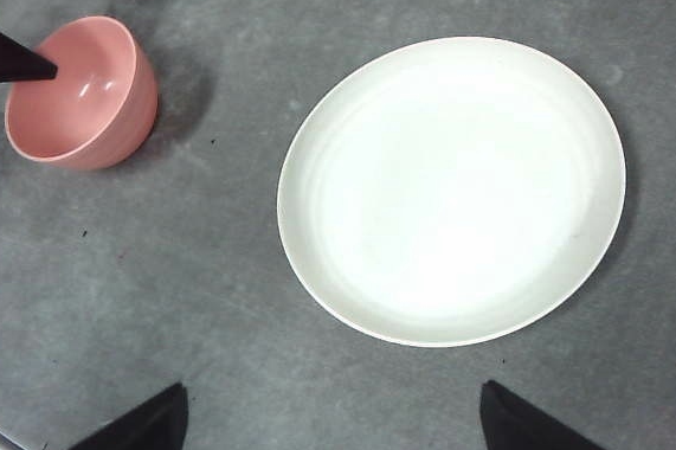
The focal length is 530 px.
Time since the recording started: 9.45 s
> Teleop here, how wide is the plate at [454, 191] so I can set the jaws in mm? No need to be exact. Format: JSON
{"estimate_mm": 203}
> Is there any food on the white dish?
No, the white dish is empty.
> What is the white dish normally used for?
It is normally used for serving or holding food.
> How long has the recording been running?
9.45 seconds
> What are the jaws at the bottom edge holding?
Nothing
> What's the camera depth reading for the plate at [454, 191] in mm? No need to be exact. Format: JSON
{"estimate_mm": 338}
